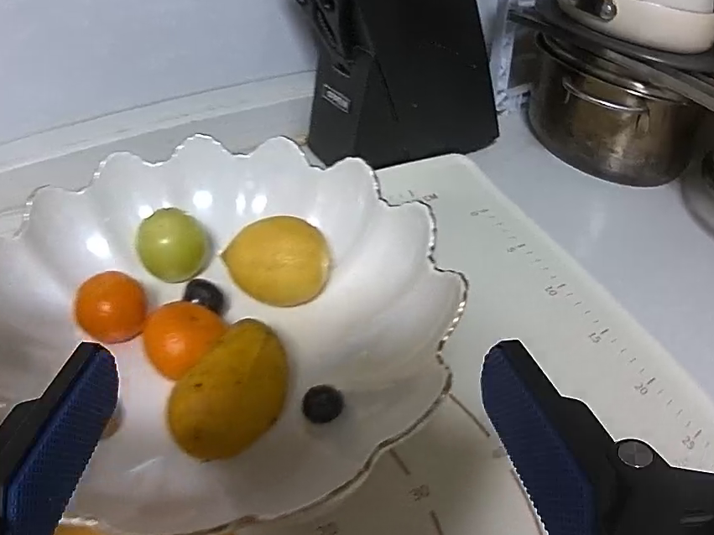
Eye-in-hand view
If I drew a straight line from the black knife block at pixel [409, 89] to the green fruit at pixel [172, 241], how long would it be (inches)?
Somewhere around 8.8 inches.
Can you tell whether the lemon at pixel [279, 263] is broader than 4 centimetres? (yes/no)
Yes
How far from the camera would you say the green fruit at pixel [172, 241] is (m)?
Somewhere near 0.323 metres.
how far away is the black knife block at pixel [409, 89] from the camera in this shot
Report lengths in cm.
I'd estimate 40.6 centimetres.
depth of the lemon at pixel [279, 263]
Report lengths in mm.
294 millimetres or so.
